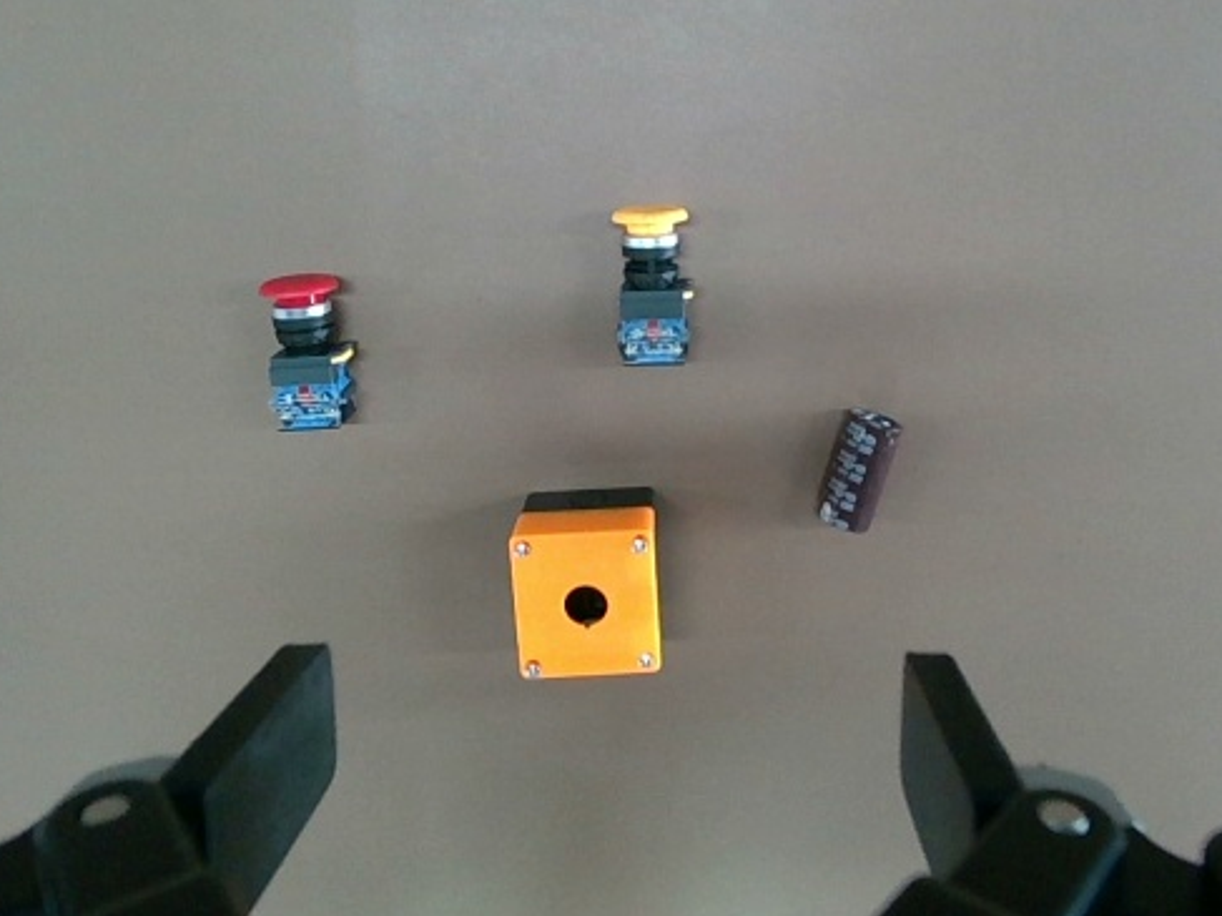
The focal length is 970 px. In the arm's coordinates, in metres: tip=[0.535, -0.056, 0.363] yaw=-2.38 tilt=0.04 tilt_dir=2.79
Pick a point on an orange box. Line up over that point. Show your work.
Orange box: pixel (585, 593)
Where the gripper would land: (650, 337)
Offset right in the image ≈ -0.037 m
Offset up in the image ≈ -0.132 m
Image right, in the arm's axes = (cos(yaw), sin(yaw)) = (cos(-2.38), sin(-2.38)) = (-0.724, -0.690)
Image up, in the arm's axes = (-sin(yaw), cos(yaw)) = (0.690, -0.724)
Move = offset right × image right + offset up × image up = -0.037 × (-0.724, -0.690) + (-0.132) × (0.690, -0.724) = (-0.064, 0.121) m
Goal = tip + move = (0.535, -0.056) + (-0.064, 0.121) = (0.471, 0.065) m
Distance to move = √((-0.064)² + 0.121²) = 0.137 m
Lined up before moving (within 0.02 m)? 0.137 ≥ 0.02, so no
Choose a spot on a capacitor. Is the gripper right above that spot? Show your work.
Capacitor: pixel (864, 468)
Where the gripper would land: (650, 337)
Offset right in the image ≈ 0.111 m
Offset up in the image ≈ -0.072 m
Image right, in the arm's axes = (cos(yaw), sin(yaw)) = (cos(-2.38), sin(-2.38)) = (-0.724, -0.690)
Image up, in the arm's axes = (-sin(yaw), cos(yaw)) = (0.690, -0.724)
Move = offset right × image right + offset up × image up = 0.111 × (-0.724, -0.690) + (-0.072) × (0.690, -0.724) = (-0.130, -0.024) m
Goal = tip + move = (0.535, -0.056) + (-0.130, -0.024) = (0.405, -0.080) m
Distance to move = √((-0.130)² + (-0.024)²) = 0.132 m
Lined up (within 0.02 m)? 0.132 ≥ 0.02, so no
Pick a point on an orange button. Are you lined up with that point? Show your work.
Orange button: pixel (653, 287)
Where the gripper would land: (650, 337)
Offset right in the image ≈ 0.002 m
Offset up in the image ≈ 0.026 m
Image right, in the arm's axes = (cos(yaw), sin(yaw)) = (cos(-2.38), sin(-2.38)) = (-0.724, -0.690)
Image up, in the arm's axes = (-sin(yaw), cos(yaw)) = (0.690, -0.724)
Move = offset right × image right + offset up × image up = 0.002 × (-0.724, -0.690) + 0.026 × (0.690, -0.724) = (0.016, -0.020) m
Goal = tip + move = (0.535, -0.056) + (0.016, -0.020) = (0.551, -0.076) m
Distance to move = √(0.016² + (-0.020)²) = 0.026 m
Lined up (within 0.02 m)? 0.026 ≥ 0.02, so no
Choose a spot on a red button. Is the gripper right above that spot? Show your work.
Red button: pixel (304, 350)
Where the gripper would land: (650, 337)
Offset right in the image ≈ -0.177 m
Offset up in the image ≈ -0.004 m
Image right, in the arm's axes = (cos(yaw), sin(yaw)) = (cos(-2.38), sin(-2.38)) = (-0.724, -0.690)
Image up, in the arm's axes = (-sin(yaw), cos(yaw)) = (0.690, -0.724)
Move = offset right × image right + offset up × image up = -0.177 × (-0.724, -0.690) + (-0.004) × (0.690, -0.724) = (0.125, 0.125) m
Goal = tip + move = (0.535, -0.056) + (0.125, 0.125) = (0.660, 0.069) m
Distance to move = √(0.125² + 0.125²) = 0.177 m
Lined up (within 0.02 m)? 0.177 ≥ 0.02, so no
